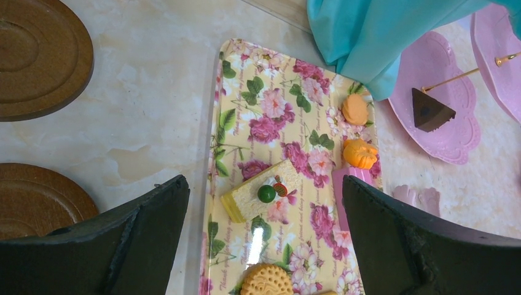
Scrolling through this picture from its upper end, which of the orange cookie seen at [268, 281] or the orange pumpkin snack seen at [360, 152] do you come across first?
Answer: the orange pumpkin snack
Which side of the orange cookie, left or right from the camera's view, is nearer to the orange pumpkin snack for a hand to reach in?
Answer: right
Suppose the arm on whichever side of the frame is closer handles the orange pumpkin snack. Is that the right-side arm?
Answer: yes
